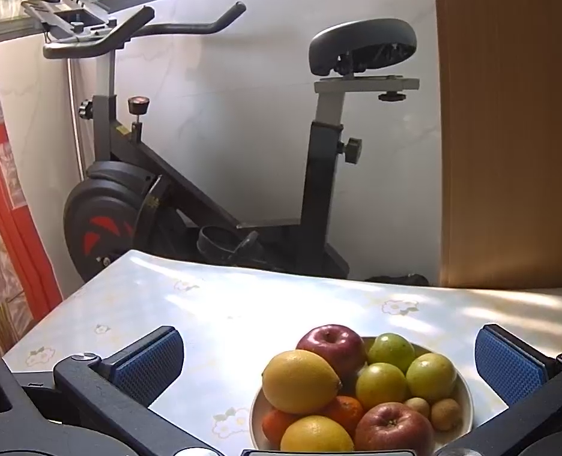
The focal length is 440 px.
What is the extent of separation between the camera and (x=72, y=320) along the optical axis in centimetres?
60.7

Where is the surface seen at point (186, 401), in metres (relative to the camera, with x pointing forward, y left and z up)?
(0.440, 0.102, -0.180)

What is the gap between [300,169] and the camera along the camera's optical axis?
1.261 m

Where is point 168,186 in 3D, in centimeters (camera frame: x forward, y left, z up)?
(107.5, 27.7, 10.1)

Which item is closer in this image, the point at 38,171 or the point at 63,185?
the point at 38,171

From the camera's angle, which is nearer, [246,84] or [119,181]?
[119,181]

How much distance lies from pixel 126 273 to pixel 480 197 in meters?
0.559

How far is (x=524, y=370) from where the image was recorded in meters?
0.094

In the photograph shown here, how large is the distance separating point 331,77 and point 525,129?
0.494 meters

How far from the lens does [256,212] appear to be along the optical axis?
1366 mm

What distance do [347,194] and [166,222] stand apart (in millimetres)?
500

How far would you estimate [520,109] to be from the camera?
0.452 m

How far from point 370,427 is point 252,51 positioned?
1.065 meters

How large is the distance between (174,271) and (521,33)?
0.598m

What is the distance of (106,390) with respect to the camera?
77 millimetres

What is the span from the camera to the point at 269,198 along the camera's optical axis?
1334 millimetres

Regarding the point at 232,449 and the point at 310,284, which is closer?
the point at 232,449

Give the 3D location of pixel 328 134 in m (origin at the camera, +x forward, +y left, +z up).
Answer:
(0.886, -0.093, 0.189)

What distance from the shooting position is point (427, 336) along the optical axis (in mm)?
476

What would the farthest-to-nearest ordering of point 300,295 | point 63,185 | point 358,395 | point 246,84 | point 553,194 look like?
point 63,185
point 246,84
point 300,295
point 553,194
point 358,395

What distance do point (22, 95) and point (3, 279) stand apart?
65.2 centimetres

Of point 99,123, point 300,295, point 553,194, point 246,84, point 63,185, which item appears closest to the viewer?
point 553,194

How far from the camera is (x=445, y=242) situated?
1.851 feet
